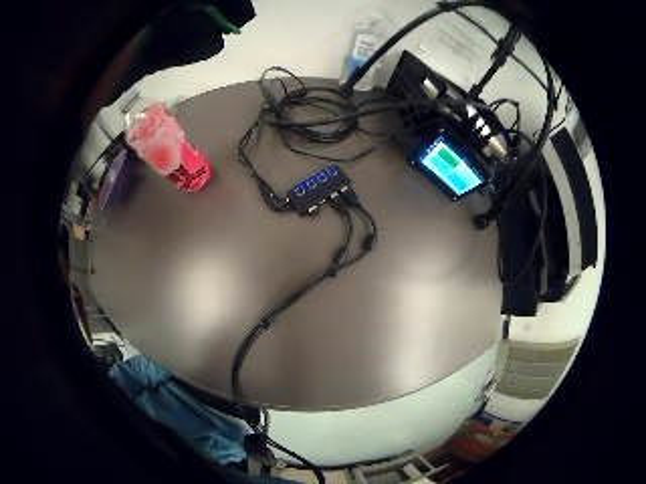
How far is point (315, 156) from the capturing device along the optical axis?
228 mm

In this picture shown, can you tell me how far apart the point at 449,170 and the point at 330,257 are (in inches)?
9.26

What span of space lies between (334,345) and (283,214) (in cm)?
19.1

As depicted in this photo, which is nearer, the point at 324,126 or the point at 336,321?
the point at 336,321

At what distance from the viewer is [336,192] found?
200 mm

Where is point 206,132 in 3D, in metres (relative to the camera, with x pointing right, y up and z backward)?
(-0.273, 0.229, -0.239)

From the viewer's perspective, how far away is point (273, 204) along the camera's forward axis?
0.656ft

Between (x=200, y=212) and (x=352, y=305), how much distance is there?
26.9 centimetres

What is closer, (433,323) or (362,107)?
(433,323)

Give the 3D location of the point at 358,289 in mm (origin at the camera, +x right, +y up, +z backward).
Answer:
(40, -74, -190)

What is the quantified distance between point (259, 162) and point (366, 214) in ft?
0.626

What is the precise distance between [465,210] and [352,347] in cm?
31.1

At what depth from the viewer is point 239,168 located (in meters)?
0.221

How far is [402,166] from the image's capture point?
0.238 m

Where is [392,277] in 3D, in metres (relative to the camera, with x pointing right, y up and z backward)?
(0.089, -0.061, -0.196)

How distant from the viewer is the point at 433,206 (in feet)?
0.736

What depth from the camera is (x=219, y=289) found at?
0.176 meters

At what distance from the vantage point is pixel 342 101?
271mm

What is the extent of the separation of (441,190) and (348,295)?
9.68 inches

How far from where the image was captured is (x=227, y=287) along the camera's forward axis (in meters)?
0.178

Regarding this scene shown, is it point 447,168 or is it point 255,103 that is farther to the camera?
point 255,103
